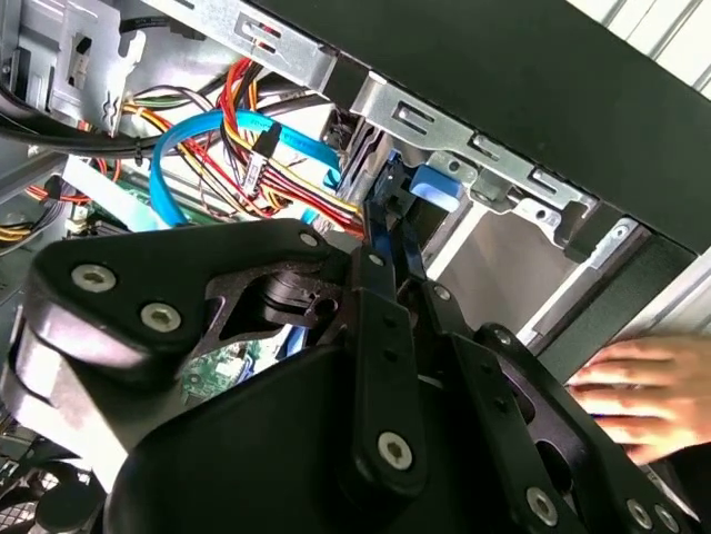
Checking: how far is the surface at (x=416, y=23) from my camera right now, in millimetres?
Approximately 111 mm.
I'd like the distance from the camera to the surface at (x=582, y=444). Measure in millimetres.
Approximately 93 mm.
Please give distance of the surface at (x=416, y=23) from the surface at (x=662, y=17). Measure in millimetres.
Approximately 249 mm.
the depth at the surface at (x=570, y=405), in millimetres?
Approximately 104 mm.
